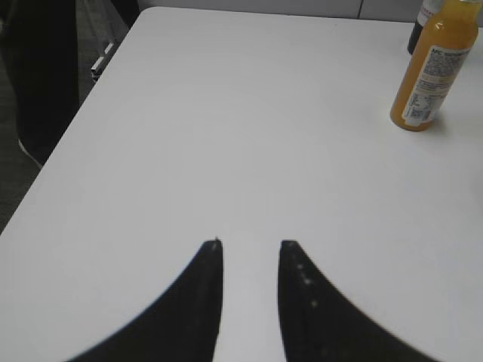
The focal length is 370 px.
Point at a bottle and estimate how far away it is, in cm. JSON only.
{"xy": [450, 33], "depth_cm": 38.4}
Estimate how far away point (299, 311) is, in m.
0.085
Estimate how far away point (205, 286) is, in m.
0.088
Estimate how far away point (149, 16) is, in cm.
71.2
